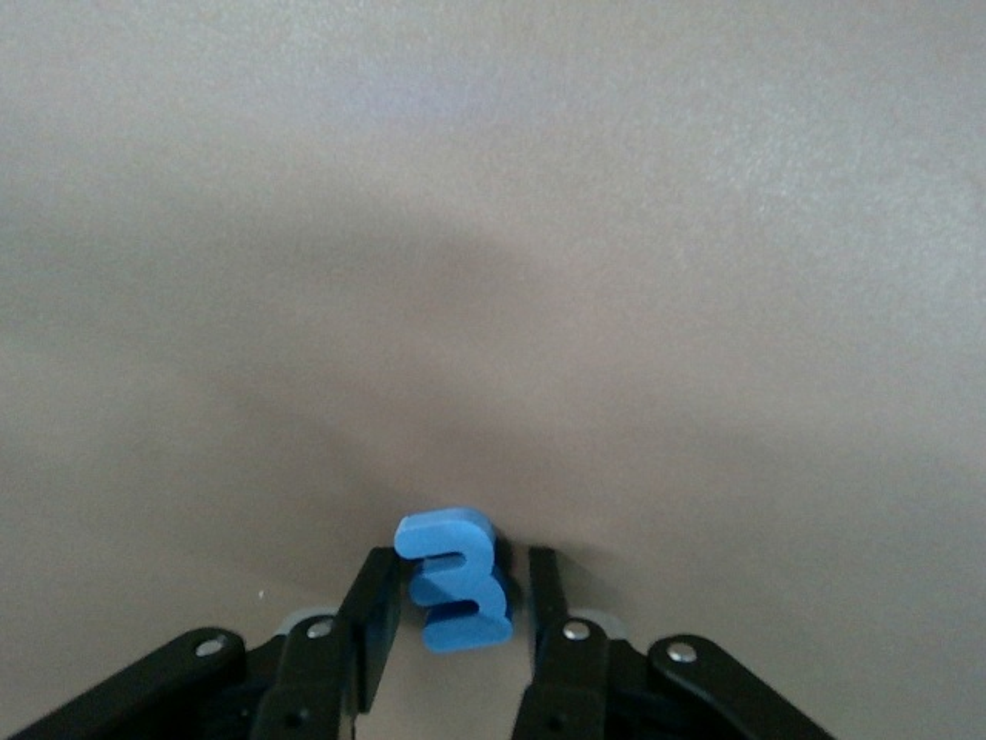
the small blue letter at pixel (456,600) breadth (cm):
2.4
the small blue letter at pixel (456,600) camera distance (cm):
15.5
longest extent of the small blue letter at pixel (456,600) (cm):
3.7
